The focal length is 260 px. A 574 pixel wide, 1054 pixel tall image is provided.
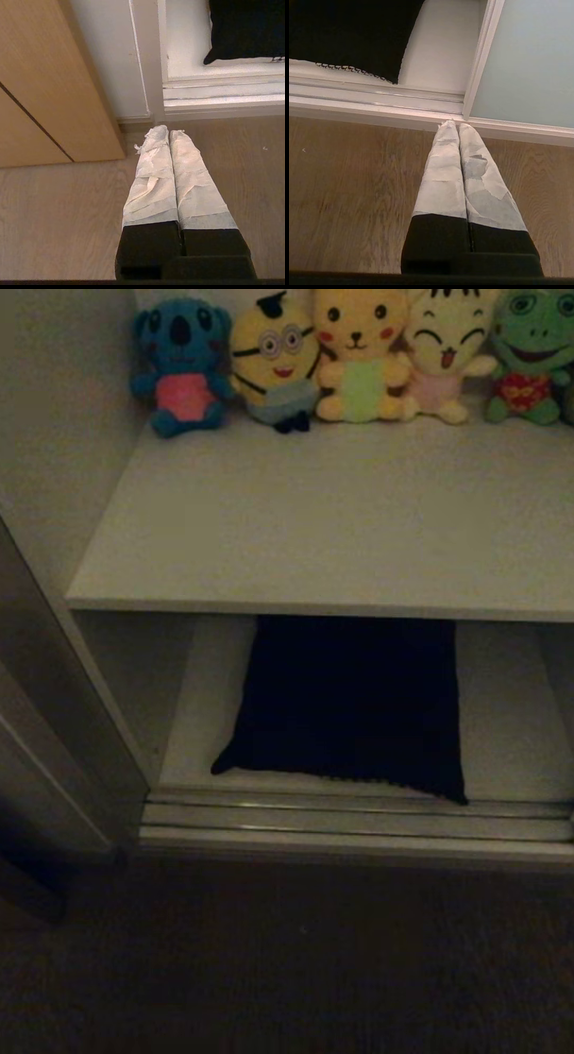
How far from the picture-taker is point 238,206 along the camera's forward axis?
0.680 m

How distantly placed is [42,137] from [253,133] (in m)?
0.589

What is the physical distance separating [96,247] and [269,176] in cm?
51.0

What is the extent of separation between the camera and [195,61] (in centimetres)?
79.9

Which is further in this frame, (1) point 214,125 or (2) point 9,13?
(1) point 214,125

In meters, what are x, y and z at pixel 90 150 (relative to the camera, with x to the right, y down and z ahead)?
(-0.138, 0.023, 0.681)

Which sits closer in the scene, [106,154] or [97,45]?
[97,45]

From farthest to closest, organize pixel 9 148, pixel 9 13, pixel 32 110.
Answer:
pixel 9 148 > pixel 32 110 > pixel 9 13

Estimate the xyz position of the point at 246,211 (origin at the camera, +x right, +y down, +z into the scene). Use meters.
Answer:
(0.276, 0.182, 0.673)

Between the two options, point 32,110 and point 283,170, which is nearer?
point 32,110

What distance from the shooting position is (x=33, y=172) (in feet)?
2.546

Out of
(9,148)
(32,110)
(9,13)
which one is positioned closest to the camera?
(9,13)

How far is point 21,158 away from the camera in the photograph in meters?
0.706

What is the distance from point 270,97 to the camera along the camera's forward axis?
736 mm

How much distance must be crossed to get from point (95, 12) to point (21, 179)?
1.808 feet

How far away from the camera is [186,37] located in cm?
84.3

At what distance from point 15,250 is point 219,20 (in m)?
0.882

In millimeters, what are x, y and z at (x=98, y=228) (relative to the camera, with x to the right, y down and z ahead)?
(-119, 234, 691)

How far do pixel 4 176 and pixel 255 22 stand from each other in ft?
2.869

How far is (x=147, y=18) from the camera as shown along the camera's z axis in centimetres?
46.6

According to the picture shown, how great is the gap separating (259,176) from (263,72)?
310mm

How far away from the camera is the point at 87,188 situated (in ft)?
2.436

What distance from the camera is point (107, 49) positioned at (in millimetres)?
520
